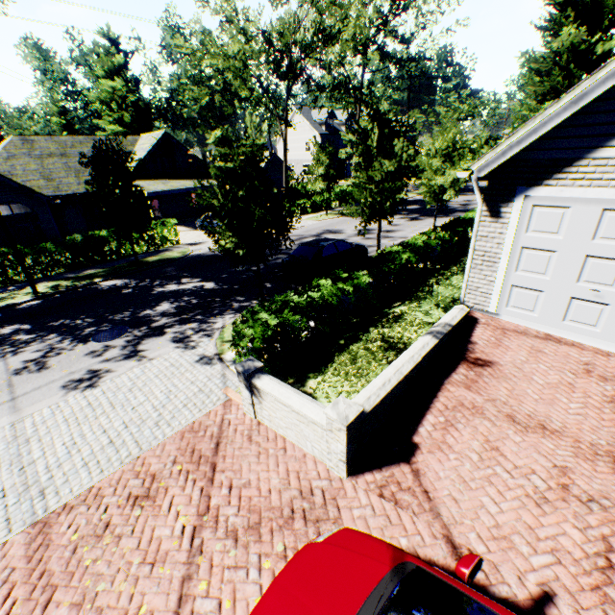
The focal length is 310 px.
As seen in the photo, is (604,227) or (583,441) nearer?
(583,441)

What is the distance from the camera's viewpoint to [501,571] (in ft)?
11.5

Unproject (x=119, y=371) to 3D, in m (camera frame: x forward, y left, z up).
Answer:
(8.89, 5.43, -1.85)

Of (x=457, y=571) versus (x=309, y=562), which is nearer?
(x=457, y=571)

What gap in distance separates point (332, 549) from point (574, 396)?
525 centimetres

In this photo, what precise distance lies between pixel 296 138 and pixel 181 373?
52.3 meters

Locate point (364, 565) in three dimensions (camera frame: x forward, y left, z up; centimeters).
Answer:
(292, -54, -245)

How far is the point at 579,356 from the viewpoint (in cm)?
657

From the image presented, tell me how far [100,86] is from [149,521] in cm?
7022

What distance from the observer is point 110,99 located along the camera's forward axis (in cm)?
5181

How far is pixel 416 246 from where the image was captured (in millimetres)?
12844

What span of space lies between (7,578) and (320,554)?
482cm

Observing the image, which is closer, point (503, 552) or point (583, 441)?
point (503, 552)

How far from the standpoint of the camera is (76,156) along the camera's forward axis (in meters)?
26.4

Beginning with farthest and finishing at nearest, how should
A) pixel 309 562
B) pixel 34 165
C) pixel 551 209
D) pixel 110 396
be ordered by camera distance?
pixel 34 165 → pixel 110 396 → pixel 551 209 → pixel 309 562

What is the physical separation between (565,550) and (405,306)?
744cm

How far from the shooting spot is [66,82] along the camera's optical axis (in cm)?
6184

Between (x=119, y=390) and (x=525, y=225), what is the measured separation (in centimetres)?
1061

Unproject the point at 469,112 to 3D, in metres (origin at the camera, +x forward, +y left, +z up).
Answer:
(55.12, -29.03, 34.88)

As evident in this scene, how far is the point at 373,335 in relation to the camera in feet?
29.7

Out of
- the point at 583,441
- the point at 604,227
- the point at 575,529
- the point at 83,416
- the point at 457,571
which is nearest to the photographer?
the point at 457,571

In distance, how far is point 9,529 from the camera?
16.9 feet

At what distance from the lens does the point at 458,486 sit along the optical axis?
4.45 metres
